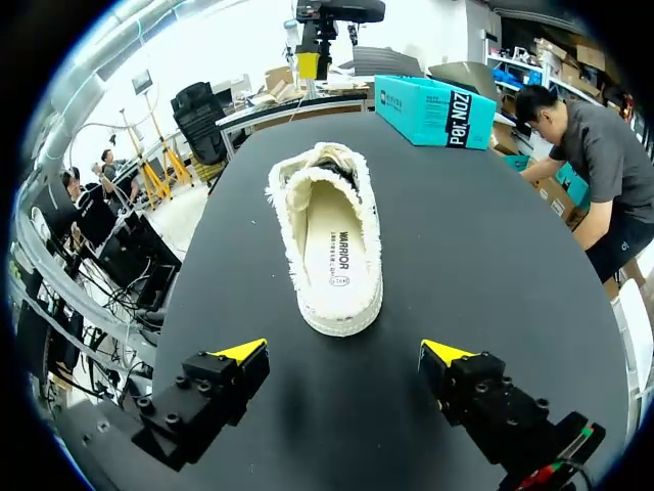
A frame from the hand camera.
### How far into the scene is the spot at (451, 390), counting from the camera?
2.9 in

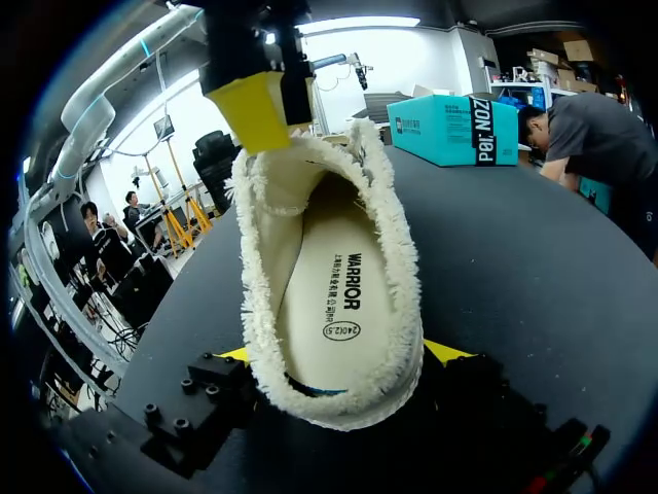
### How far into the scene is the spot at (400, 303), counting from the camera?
3.2 in

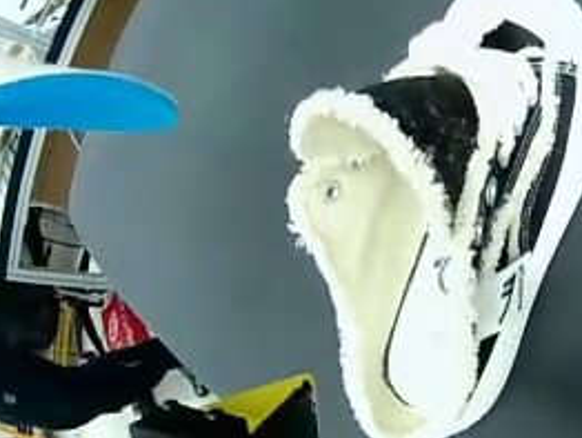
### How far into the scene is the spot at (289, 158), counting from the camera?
14.1 in

